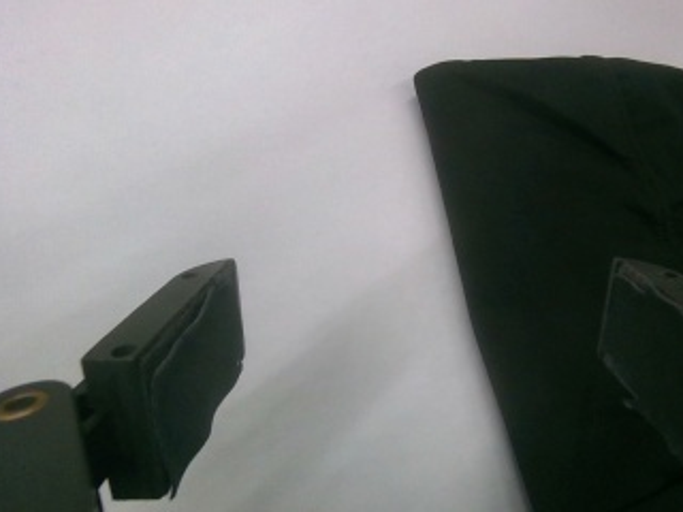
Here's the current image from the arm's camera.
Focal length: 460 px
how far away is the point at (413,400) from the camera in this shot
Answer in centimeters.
About 13.9 centimeters from the camera.
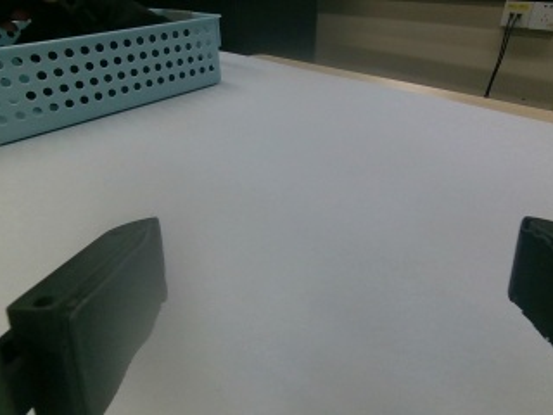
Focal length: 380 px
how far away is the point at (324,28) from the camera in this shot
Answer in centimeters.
About 170.1 centimeters from the camera.
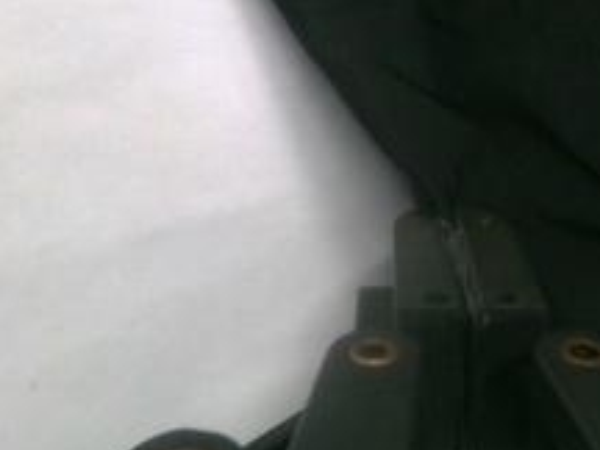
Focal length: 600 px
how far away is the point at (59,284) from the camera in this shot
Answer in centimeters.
About 10.3 centimeters from the camera.
